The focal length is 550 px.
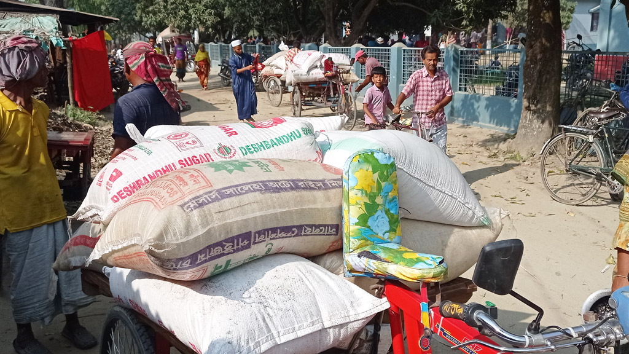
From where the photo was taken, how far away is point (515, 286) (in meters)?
4.34

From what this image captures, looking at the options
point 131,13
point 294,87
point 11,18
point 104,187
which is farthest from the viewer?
point 131,13

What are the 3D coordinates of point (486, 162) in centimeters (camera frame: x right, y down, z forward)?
(257, -22, 827)

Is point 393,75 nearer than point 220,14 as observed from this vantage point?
Yes

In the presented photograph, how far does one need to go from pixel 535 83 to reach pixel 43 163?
6756 millimetres

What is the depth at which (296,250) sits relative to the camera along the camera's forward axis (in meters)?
2.25

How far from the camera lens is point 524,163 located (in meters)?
7.96

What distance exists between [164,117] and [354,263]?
223 centimetres

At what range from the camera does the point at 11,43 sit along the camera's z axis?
2.84 meters

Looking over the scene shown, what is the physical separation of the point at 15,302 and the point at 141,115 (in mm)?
1365

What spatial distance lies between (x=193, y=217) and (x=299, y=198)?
45 cm

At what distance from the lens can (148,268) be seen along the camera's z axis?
2.04 metres

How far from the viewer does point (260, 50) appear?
849 inches

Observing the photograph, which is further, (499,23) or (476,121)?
(499,23)

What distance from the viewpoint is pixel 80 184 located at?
563 cm

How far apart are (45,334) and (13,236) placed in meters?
0.89

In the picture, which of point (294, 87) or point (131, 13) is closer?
point (294, 87)

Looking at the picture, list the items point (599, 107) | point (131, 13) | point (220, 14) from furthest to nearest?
point (131, 13) > point (220, 14) > point (599, 107)

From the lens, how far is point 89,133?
5.50 m

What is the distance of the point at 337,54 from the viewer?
42.7ft

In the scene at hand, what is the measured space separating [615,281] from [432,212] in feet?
4.29

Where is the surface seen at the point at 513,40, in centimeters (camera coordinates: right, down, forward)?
(980, -674, 2731)

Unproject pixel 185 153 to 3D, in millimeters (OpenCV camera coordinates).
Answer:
(-579, -106, 2480)
